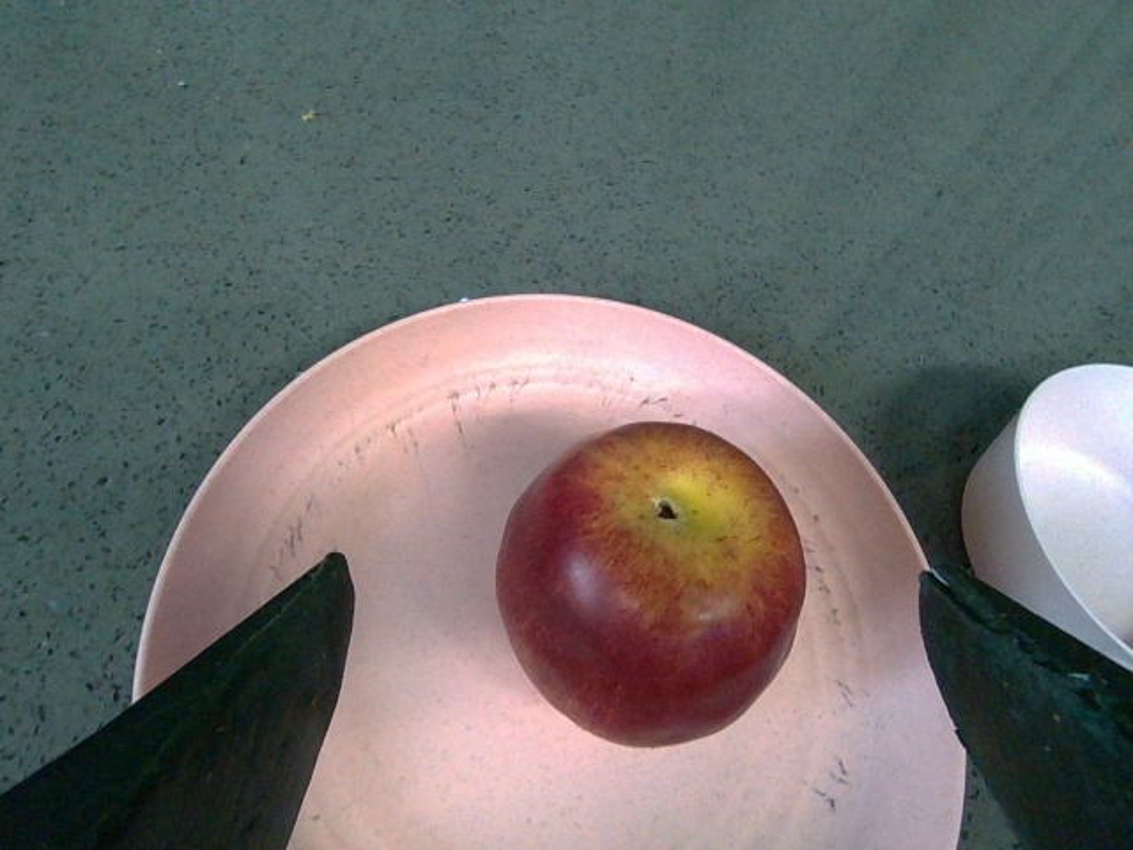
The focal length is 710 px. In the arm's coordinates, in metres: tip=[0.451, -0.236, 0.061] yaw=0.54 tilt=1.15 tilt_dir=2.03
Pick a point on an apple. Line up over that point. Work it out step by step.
Apple: at (650, 571)
Going straight down, the gripper lands at: (508, 750)
Gap right in the picture ~ 0.019 m
Gap up in the picture ~ 0.024 m
Picture right, in the arm's axes = (cos(yaw), sin(yaw)) = (cos(0.54), sin(0.54)) = (0.858, 0.514)
Picture up, in the arm's axes = (-sin(yaw), cos(yaw)) = (-0.514, 0.858)
Move = gap right * picture right + gap up * picture up = 0.019 * (0.858, 0.514) + 0.024 * (-0.514, 0.858) = (0.004, 0.030) m
Goal = tip + move = (0.451, -0.236) + (0.004, 0.030) = (0.455, -0.206) m
Distance to move = sqrt(0.004**2 + 0.030**2) = 0.030 m
Lined up already (within 0.02 m)? 0.030 >= 0.02, so no
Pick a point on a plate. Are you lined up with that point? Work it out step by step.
Plate: at (395, 455)
Going straight down, the gripper lands at: (508, 750)
Gap right in the picture ~ -0.043 m
Gap up in the picture ~ 0.088 m
Picture right, in the arm's axes = (cos(yaw), sin(yaw)) = (cos(0.54), sin(0.54)) = (0.858, 0.514)
Picture up, in the arm's axes = (-sin(yaw), cos(yaw)) = (-0.514, 0.858)
Move = gap right * picture right + gap up * picture up = -0.043 * (0.858, 0.514) + 0.088 * (-0.514, 0.858) = (-0.082, 0.053) m
Goal = tip + move = (0.451, -0.236) + (-0.082, 0.053) = (0.369, -0.183) m
Distance to move = sqrt((-0.082)**2 + 0.053**2) = 0.098 m
Lined up (within 0.02 m)? 0.098 >= 0.02, so no
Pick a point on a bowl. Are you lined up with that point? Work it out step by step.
Bowl: at (1048, 494)
Going straight down, the gripper lands at: (508, 750)
Gap right in the picture ~ 0.201 m
Gap up in the picture ~ 0.099 m
Picture right, in the arm's axes = (cos(yaw), sin(yaw)) = (cos(0.54), sin(0.54)) = (0.858, 0.514)
Picture up, in the arm's axes = (-sin(yaw), cos(yaw)) = (-0.514, 0.858)
Move = gap right * picture right + gap up * picture up = 0.201 * (0.858, 0.514) + 0.099 * (-0.514, 0.858) = (0.122, 0.188) m
Goal = tip + move = (0.451, -0.236) + (0.122, 0.188) = (0.573, -0.048) m
Distance to move = sqrt(0.122**2 + 0.188**2) = 0.224 m
Lined up (within 0.02 m)? 0.224 >= 0.02, so no
